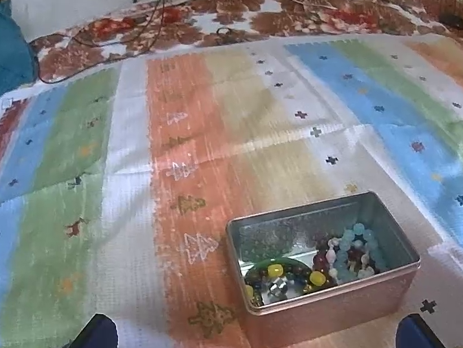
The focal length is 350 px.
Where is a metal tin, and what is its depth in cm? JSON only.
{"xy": [285, 233], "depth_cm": 30.7}
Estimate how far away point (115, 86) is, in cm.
59.4
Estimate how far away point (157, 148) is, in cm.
45.7
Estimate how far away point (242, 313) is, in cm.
28.8
